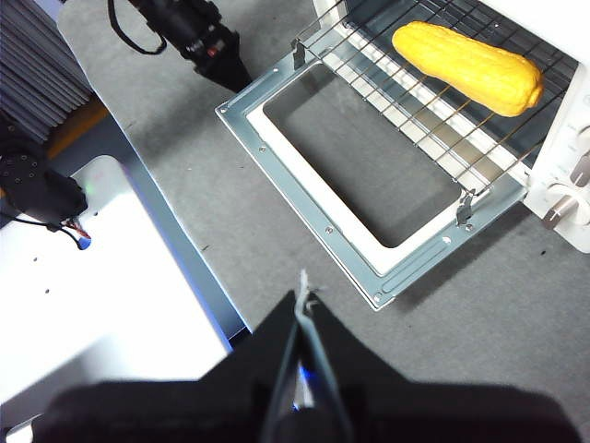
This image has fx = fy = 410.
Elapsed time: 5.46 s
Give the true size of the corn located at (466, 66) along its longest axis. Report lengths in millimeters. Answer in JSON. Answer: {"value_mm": 133}
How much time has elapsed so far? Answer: The elapsed time is 5.46 s.
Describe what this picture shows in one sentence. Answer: A gripper's wrist camera looks down at a grey surface with an open toaster oven that has a yellow corn-like object on its wire rack, with a white surface and dark equipment to the left.
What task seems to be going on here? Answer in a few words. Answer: Toy food and toaster oven handling
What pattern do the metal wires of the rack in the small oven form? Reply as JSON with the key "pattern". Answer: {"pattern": "parallel bars"}
